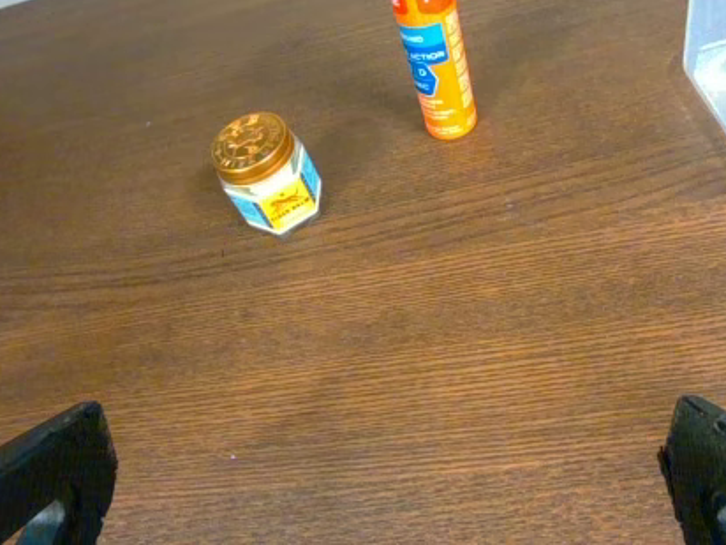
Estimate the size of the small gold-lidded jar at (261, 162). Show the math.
Actual size: about 5.9 cm
Edge pixels: (236, 119), (297, 226)
Size in the image = sqrt((297 - 236)^2 + (226 - 119)^2) = 123 px
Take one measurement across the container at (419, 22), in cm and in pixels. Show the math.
Actual size: about 2.6 cm
Edge pixels: (400, 27), (456, 14)
Size in the image = sqrt((456 - 400)^2 + (27 - 14)^2) = 57 px
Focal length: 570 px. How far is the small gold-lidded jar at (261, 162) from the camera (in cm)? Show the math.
Depth = focal length * actual size / size in the image = 570 * 5.9 / 123 = 27.3 cm
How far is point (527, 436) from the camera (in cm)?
20.3
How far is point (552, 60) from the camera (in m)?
0.325
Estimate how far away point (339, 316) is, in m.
0.255
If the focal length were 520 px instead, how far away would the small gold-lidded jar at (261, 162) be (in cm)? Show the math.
Depth = focal length * actual size / size in the image = 520 * 5.9 / 123 = 24.9 cm
